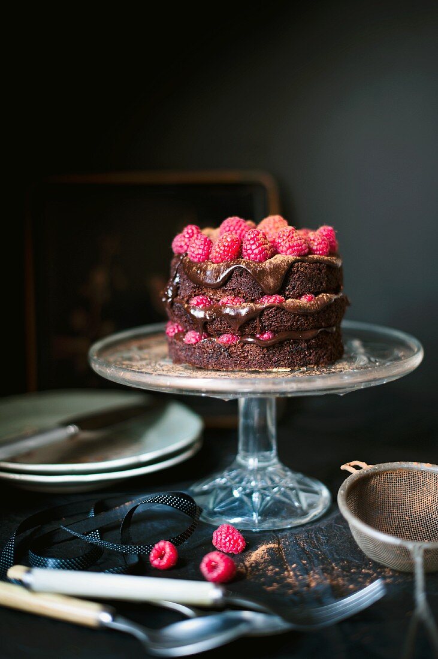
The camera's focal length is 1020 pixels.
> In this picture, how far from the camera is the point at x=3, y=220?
89.3 cm, roughly.
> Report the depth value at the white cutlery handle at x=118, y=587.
That's 56.6 cm.
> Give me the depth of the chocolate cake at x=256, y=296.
Estimated at 66.6 cm.
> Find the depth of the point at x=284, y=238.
Around 66.8 cm.
